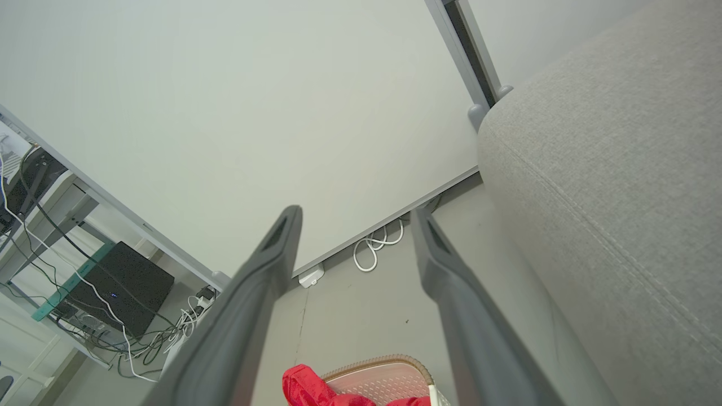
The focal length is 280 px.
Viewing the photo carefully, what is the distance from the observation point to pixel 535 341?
46.1cm

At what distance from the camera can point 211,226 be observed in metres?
0.833

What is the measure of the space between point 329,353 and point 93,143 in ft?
2.666

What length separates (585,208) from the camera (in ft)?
0.733

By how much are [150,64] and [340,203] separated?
0.558m

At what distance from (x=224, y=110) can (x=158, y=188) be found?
315 mm

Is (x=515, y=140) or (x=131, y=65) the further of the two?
(x=131, y=65)

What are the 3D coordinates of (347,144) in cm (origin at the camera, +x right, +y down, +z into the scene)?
(-2.9, -14.9, 71.3)

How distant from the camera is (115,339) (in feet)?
5.107

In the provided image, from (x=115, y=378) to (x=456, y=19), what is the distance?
7.018ft

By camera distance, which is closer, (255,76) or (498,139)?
(498,139)

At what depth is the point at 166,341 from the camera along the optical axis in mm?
1350

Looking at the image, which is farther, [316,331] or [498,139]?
[316,331]

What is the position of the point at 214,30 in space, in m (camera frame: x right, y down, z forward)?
(-0.301, -0.362, 0.564)

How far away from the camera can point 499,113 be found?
403 millimetres

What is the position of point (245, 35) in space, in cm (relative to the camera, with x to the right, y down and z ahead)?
(-23.9, -35.4, 57.4)

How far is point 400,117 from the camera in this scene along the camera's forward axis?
2.234 feet

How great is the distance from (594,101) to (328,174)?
586 mm

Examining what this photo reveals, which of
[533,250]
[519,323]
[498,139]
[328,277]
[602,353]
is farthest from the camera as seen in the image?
[328,277]

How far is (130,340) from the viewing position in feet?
5.138

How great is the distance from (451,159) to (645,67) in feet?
1.642

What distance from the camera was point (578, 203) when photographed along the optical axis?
230mm

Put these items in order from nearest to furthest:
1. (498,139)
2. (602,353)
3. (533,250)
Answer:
(602,353) < (533,250) < (498,139)
